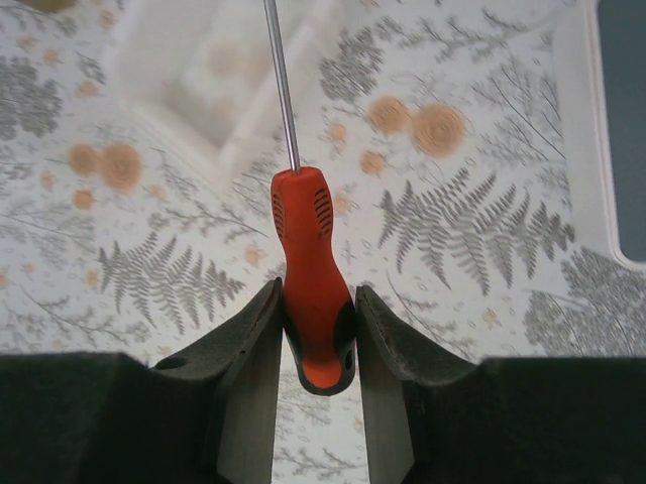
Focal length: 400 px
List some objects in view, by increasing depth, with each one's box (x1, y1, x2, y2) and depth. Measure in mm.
1. white plastic tray: [553, 0, 646, 270]; 253 mm
2. white plastic tray: [104, 0, 345, 193]; 304 mm

